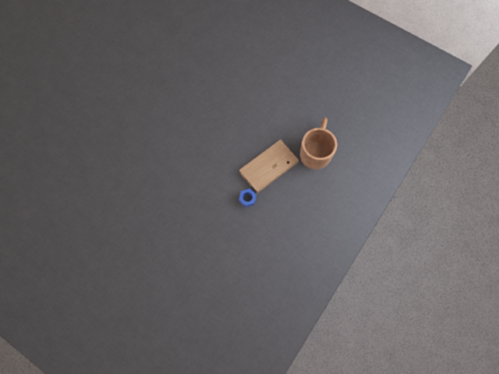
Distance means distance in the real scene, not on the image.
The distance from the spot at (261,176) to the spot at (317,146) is 142 millimetres.
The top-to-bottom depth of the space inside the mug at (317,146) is 56 millimetres.
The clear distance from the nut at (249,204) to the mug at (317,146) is 125 millimetres.
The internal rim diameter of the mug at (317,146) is 62 millimetres.
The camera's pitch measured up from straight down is 18°.
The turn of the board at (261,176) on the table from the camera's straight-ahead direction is 53°.
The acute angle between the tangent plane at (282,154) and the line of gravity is 90°.
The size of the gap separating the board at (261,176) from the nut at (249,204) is 6 millimetres.
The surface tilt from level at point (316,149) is 0°.
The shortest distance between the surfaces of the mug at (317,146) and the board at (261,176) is 8 millimetres.
